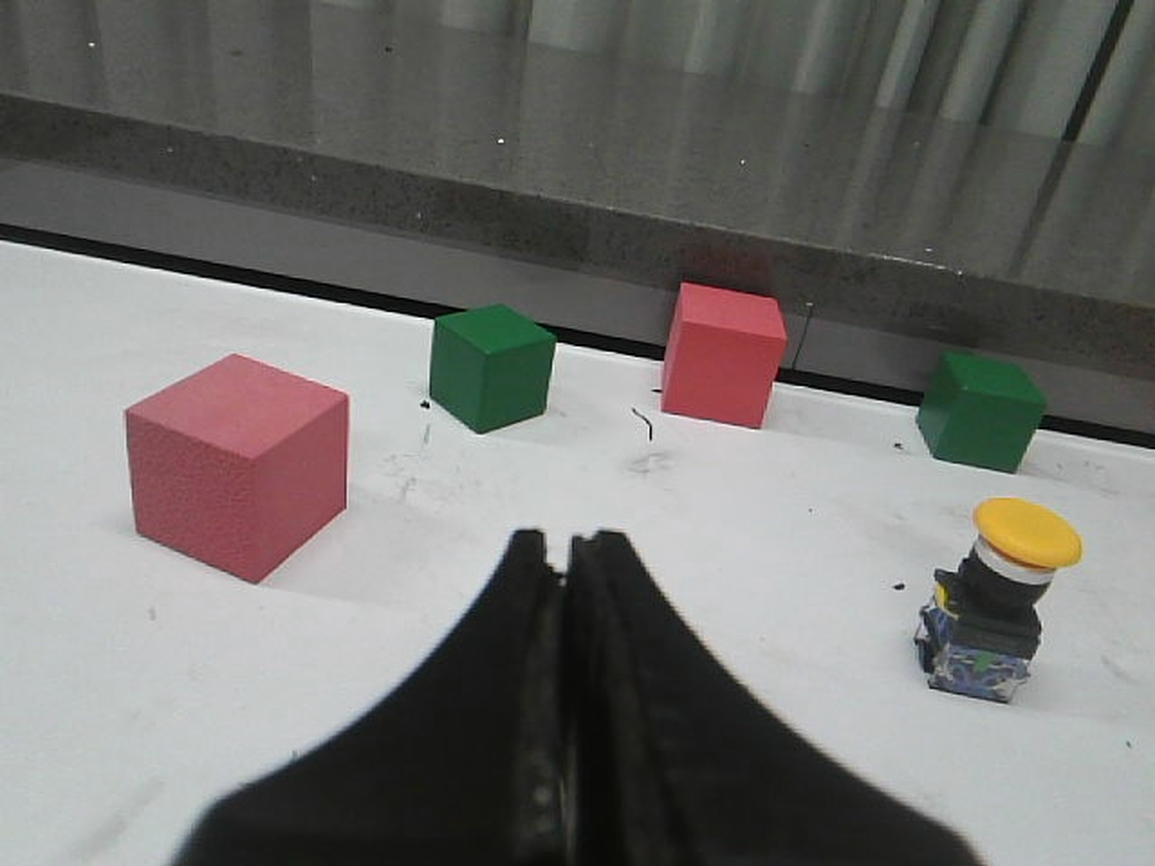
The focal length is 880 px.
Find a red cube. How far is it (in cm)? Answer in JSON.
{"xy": [239, 450], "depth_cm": 32.1}
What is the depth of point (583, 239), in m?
0.546
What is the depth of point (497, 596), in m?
0.101
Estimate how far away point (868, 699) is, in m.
0.344
